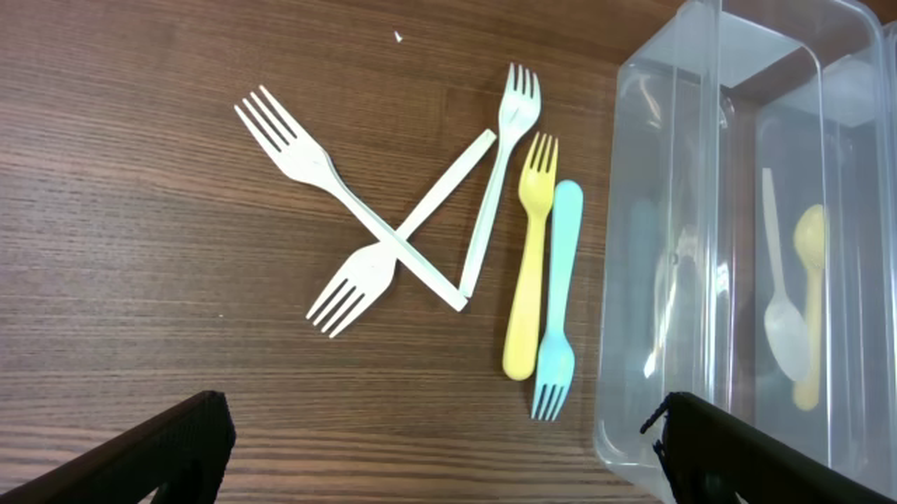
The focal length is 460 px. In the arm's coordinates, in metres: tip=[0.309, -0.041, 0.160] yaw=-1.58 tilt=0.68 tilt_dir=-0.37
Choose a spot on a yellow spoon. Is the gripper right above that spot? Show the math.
Yellow spoon: at (810, 224)
Where the gripper would land: (363, 360)
Gap right in the picture ~ 0.333 m
Gap up in the picture ~ 0.099 m
Picture right, in the arm's axes = (cos(yaw), sin(yaw)) = (cos(-1.58), sin(-1.58)) = (-0.009, -1.000)
Picture up, in the arm's axes = (-sin(yaw), cos(yaw)) = (1.000, -0.009)
Move = gap right * picture right + gap up * picture up = 0.333 * (-0.009, -1.000) + 0.099 * (1.000, -0.009) = (0.096, -0.334) m
Target = tip + move = (0.309, -0.041) + (0.096, -0.334) = (0.405, -0.375) m
Distance to move = sqrt(0.096**2 + (-0.334)**2) = 0.348 m
Lined up (within 0.02 m)? 0.348 >= 0.02, so no
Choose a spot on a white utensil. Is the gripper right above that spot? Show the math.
White utensil: at (297, 154)
Where the gripper would land: (363, 360)
Gap right in the picture ~ -0.042 m
Gap up in the picture ~ 0.118 m
Picture right, in the arm's axes = (cos(yaw), sin(yaw)) = (cos(-1.58), sin(-1.58)) = (-0.009, -1.000)
Picture up, in the arm's axes = (-sin(yaw), cos(yaw)) = (1.000, -0.009)
Move = gap right * picture right + gap up * picture up = -0.042 * (-0.009, -1.000) + 0.118 * (1.000, -0.009) = (0.118, 0.041) m
Target = tip + move = (0.309, -0.041) + (0.118, 0.041) = (0.427, 0.000) m
Distance to move = sqrt(0.118**2 + 0.041**2) = 0.125 m
Lined up (within 0.02 m)? 0.125 >= 0.02, so no
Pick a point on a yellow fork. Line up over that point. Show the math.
Yellow fork: at (537, 179)
Where the gripper would land: (363, 360)
Gap right in the picture ~ 0.110 m
Gap up in the picture ~ 0.117 m
Picture right, in the arm's axes = (cos(yaw), sin(yaw)) = (cos(-1.58), sin(-1.58)) = (-0.009, -1.000)
Picture up, in the arm's axes = (-sin(yaw), cos(yaw)) = (1.000, -0.009)
Move = gap right * picture right + gap up * picture up = 0.110 * (-0.009, -1.000) + 0.117 * (1.000, -0.009) = (0.116, -0.111) m
Target = tip + move = (0.309, -0.041) + (0.116, -0.111) = (0.425, -0.152) m
Distance to move = sqrt(0.116**2 + (-0.111)**2) = 0.161 m
Lined up to begin with (within 0.02 m)? 0.161 >= 0.02, so no
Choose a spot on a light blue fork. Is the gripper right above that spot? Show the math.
Light blue fork: at (555, 366)
Where the gripper would land: (363, 360)
Gap right in the picture ~ 0.118 m
Gap up in the picture ~ -0.004 m
Picture right, in the arm's axes = (cos(yaw), sin(yaw)) = (cos(-1.58), sin(-1.58)) = (-0.009, -1.000)
Picture up, in the arm's axes = (-sin(yaw), cos(yaw)) = (1.000, -0.009)
Move = gap right * picture right + gap up * picture up = 0.118 * (-0.009, -1.000) + (-0.004) * (1.000, -0.009) = (-0.005, -0.118) m
Target = tip + move = (0.309, -0.041) + (-0.005, -0.118) = (0.304, -0.159) m
Distance to move = sqrt((-0.005)**2 + (-0.118)**2) = 0.118 m
Lined up (within 0.02 m)? 0.118 >= 0.02, so no
